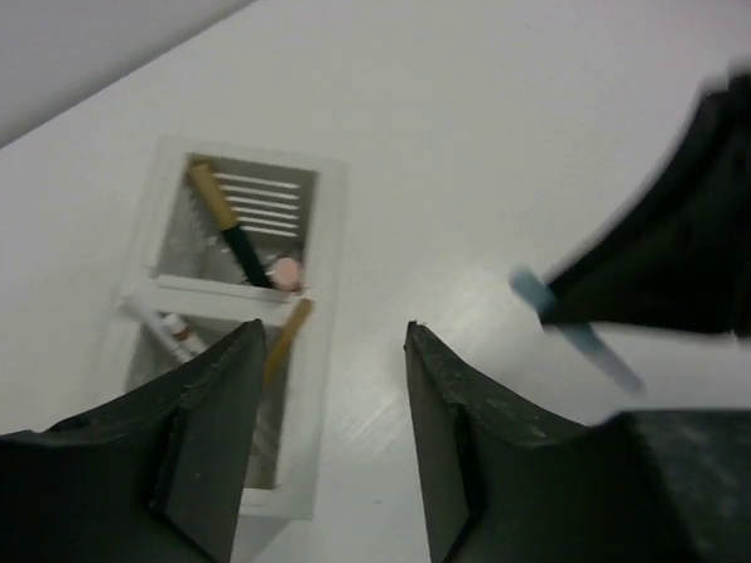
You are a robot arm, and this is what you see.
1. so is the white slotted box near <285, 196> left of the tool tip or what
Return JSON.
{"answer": true}
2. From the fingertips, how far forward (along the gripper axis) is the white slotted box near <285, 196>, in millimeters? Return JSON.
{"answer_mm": 150}
